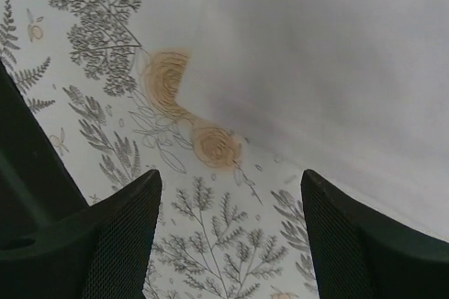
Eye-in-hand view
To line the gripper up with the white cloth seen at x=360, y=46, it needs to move 59mm to the right.
